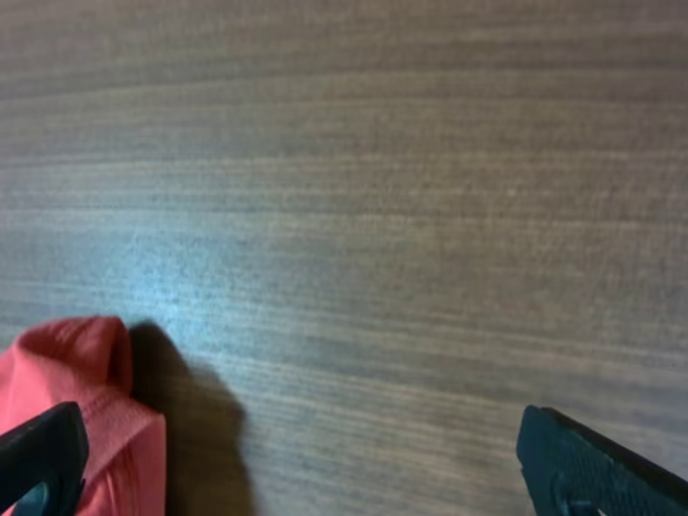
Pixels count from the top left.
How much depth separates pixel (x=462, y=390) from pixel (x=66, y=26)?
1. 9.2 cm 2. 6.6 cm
1.
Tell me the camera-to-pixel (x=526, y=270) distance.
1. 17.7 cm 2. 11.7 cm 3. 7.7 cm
1.
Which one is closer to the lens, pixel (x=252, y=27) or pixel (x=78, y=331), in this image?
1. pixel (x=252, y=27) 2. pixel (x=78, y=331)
2.
